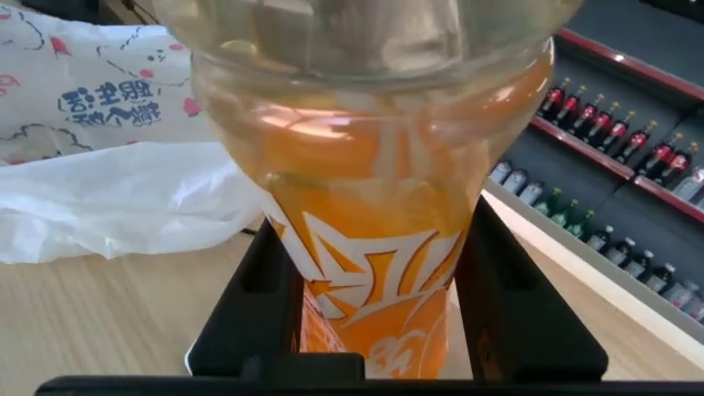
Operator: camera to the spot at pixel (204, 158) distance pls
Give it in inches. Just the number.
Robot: 10.8
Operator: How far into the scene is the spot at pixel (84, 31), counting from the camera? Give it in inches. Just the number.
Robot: 13.0
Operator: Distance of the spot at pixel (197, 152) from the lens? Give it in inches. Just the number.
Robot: 10.6
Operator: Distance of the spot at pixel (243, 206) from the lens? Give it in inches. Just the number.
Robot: 12.6
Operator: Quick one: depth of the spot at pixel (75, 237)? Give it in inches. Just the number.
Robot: 9.9
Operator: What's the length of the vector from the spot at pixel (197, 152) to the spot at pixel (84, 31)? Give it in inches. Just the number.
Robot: 7.5
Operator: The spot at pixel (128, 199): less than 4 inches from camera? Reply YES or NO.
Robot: NO.
